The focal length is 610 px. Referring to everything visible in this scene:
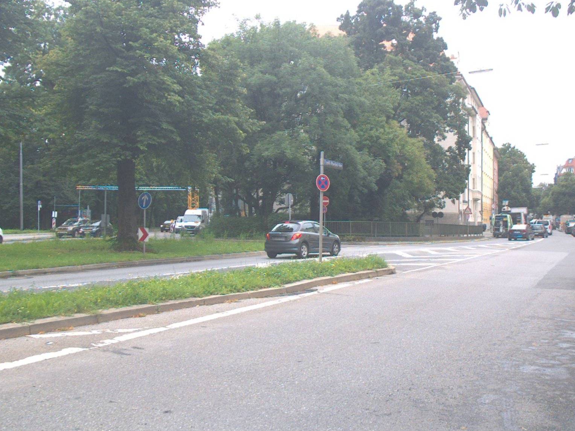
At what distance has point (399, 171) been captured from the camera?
50.1 metres

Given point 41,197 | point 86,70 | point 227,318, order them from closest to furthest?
point 227,318 < point 86,70 < point 41,197

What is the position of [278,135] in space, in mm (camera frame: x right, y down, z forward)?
(-547, -4626, 36988)

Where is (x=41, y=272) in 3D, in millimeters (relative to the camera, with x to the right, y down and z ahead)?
(-7293, 1613, 18052)

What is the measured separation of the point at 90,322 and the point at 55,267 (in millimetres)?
11312

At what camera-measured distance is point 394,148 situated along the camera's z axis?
1759 inches

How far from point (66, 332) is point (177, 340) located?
144 cm

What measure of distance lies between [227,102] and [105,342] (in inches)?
685

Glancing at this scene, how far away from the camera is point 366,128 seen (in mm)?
43410

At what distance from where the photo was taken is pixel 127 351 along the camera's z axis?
22.7 ft

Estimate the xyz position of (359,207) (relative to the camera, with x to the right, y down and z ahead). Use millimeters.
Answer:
(6015, -654, 50737)

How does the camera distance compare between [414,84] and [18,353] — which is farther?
[414,84]

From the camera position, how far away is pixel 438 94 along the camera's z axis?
58.1 metres

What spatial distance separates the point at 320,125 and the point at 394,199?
54.5 feet

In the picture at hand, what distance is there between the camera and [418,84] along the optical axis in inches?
2158

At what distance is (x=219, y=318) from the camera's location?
9048mm

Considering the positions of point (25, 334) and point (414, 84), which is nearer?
point (25, 334)

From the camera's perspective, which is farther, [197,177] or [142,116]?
[197,177]

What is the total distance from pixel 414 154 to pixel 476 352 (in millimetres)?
40323

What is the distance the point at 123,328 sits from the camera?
8.21m

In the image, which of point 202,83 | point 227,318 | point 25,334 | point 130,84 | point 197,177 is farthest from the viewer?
point 202,83

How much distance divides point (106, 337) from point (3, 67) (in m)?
16.9

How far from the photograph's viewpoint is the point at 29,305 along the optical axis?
8214mm
